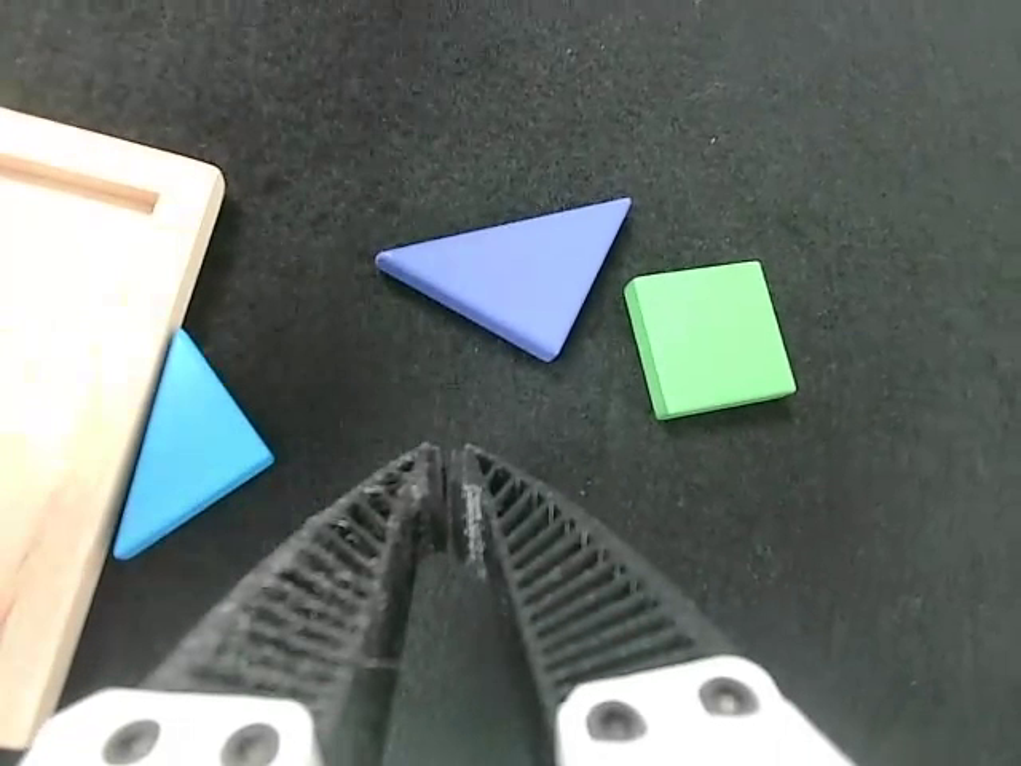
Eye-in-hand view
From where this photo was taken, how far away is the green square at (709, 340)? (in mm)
It's about 177 millimeters away.

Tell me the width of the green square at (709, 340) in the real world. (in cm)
That'd be about 3.7 centimeters.

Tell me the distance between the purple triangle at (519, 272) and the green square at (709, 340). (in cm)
About 5.0 centimeters apart.

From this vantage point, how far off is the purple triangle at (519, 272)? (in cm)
It's roughly 17.3 centimeters from the lens.

